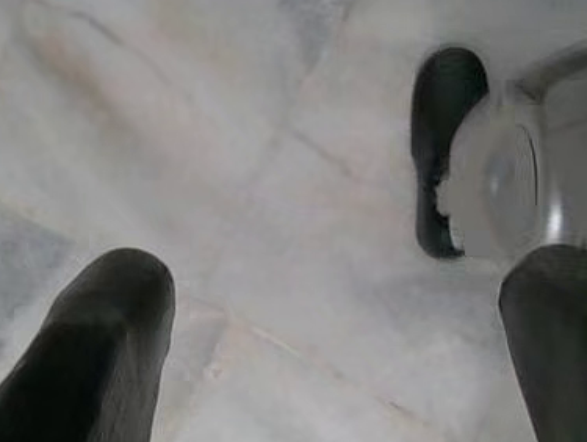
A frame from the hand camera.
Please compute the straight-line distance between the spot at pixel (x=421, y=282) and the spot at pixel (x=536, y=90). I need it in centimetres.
~33.2 cm

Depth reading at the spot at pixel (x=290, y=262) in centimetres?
~56.3 cm

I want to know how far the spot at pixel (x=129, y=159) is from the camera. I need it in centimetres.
~55.2 cm

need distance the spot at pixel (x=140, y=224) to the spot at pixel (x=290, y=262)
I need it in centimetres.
~13.7 cm

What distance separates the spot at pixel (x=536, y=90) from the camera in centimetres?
~24.7 cm

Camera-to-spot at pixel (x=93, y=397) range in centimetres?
~6.3 cm

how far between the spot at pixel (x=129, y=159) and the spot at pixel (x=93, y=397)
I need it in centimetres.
~50.9 cm

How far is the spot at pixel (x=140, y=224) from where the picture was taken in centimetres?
~56.1 cm

